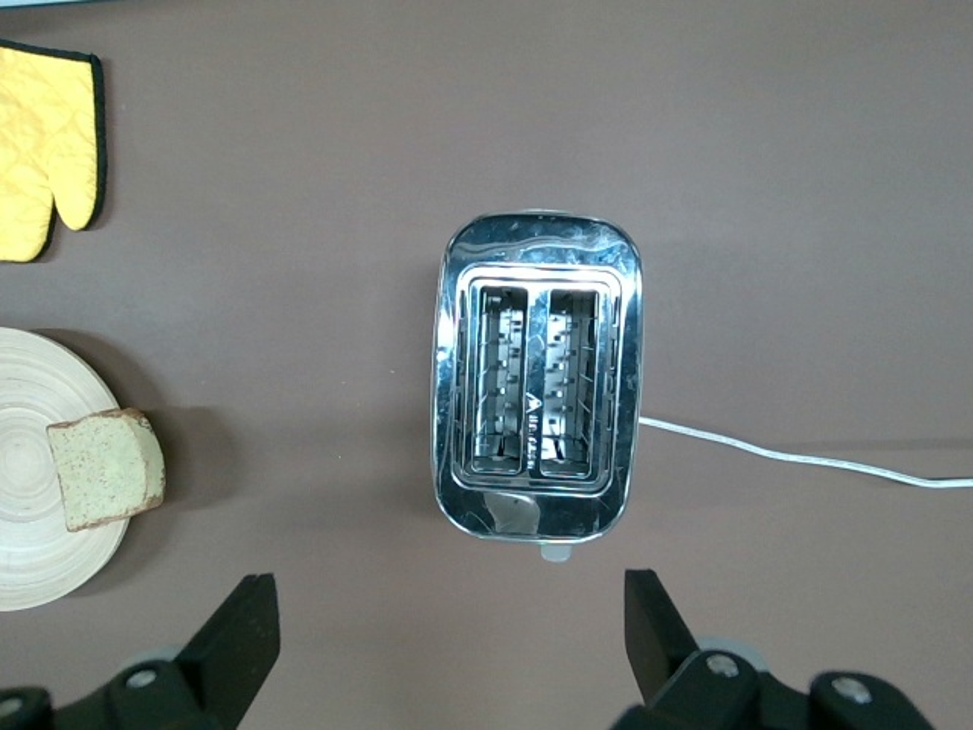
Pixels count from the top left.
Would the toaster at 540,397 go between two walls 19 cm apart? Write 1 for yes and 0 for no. 1
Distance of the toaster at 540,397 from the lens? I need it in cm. 43.8
